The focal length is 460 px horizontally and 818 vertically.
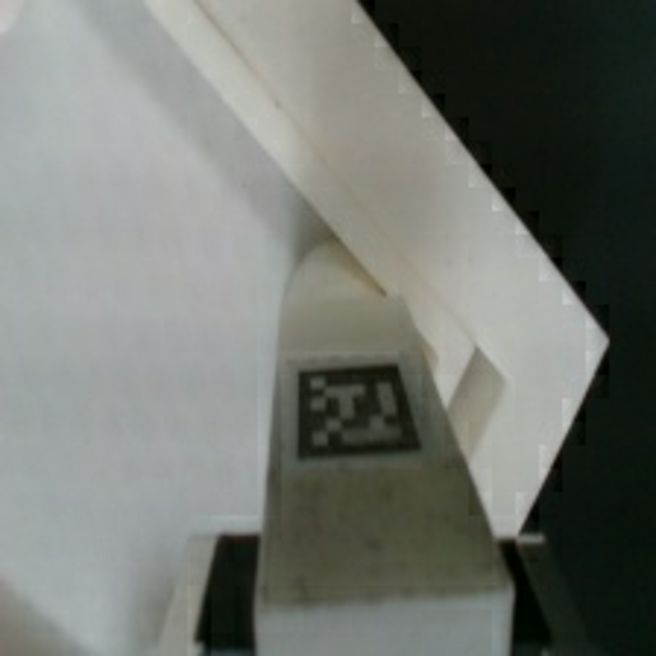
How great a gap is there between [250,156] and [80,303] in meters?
0.059

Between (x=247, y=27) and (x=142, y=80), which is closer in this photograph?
(x=247, y=27)

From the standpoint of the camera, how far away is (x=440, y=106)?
0.139 m

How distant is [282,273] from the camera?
14.4cm

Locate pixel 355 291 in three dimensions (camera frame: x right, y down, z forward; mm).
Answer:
(6, -5, 124)

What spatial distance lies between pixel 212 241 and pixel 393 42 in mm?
64

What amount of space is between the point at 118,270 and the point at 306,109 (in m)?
0.071

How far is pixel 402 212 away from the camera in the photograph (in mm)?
115

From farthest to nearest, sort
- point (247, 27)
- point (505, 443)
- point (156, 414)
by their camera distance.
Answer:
point (156, 414) > point (505, 443) > point (247, 27)

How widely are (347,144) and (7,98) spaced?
9.9cm

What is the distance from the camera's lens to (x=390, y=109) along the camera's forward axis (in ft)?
0.361

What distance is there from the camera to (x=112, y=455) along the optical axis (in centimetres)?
15.4

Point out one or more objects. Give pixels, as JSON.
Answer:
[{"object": "leg", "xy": [358, 440]}]

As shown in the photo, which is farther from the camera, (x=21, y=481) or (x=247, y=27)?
(x=21, y=481)

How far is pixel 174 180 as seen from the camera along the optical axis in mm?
138

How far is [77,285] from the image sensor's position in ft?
0.469

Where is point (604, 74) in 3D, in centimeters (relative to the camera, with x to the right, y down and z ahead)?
(8.1, -4.2, 13.9)

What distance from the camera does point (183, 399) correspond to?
0.151 metres
